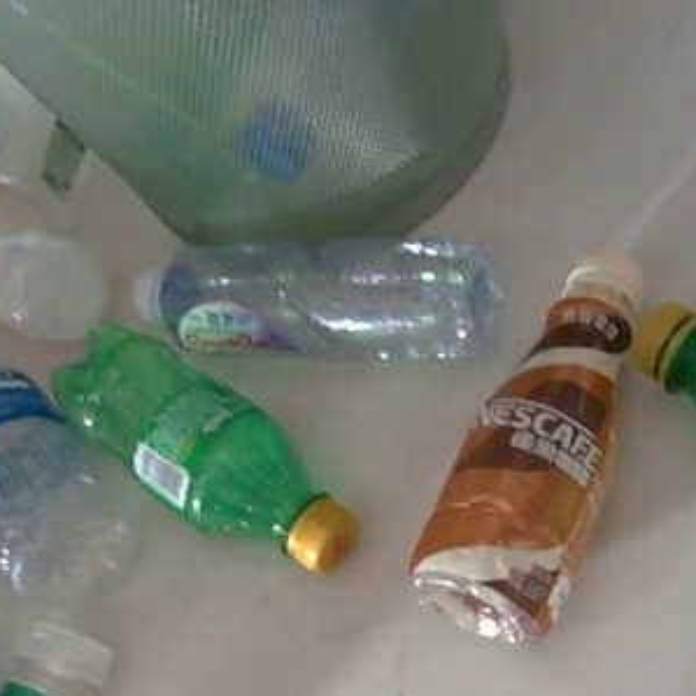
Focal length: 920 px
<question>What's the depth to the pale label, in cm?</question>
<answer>42.6</answer>
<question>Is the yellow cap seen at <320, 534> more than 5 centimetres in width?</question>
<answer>nope</answer>
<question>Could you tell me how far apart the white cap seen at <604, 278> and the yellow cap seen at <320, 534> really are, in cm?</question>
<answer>15.6</answer>
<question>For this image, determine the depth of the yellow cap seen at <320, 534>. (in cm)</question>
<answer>37.6</answer>
